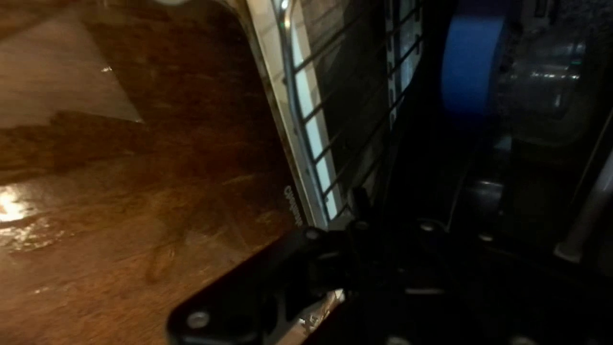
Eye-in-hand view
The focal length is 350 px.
In this photo, of the surface at [176, 40] and the surface at [175, 277], the more distant one is the surface at [175, 277].
In this photo, of the surface at [190, 107] and the surface at [228, 207], the more distant one is the surface at [228, 207].
In this photo, of the surface at [155, 91] and the surface at [19, 217], the more distant one is the surface at [155, 91].
Seen from the camera, the surface at [153, 58] lies at a depth of 14.6 cm.
In the real scene, the surface at [153, 58] and the surface at [155, 91] are separated by 1.3 cm, point to point.
